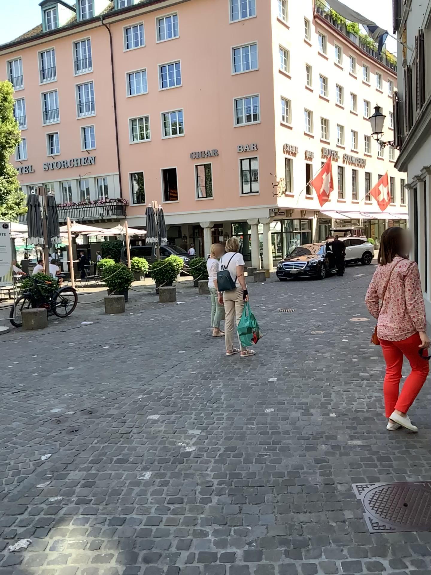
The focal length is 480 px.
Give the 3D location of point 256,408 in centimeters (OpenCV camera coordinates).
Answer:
(37, 115, 450)

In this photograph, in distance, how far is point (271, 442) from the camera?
12.2 feet

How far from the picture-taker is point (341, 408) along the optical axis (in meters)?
4.34

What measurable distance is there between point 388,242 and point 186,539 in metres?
2.46

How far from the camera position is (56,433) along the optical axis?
4156 mm

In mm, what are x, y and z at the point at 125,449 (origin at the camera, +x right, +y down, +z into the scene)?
(-710, 1279, 3752)

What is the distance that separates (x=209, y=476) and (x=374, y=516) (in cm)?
110

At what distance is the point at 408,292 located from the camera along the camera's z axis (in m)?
3.56

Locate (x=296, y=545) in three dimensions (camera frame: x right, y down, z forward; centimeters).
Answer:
(41, 133, 245)

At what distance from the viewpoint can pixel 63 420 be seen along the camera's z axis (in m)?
4.48

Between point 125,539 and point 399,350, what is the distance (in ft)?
7.84

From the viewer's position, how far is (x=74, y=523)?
2779mm

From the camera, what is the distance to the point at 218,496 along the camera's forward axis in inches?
117

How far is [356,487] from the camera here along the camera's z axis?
296cm

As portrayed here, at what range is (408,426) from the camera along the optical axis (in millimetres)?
3721
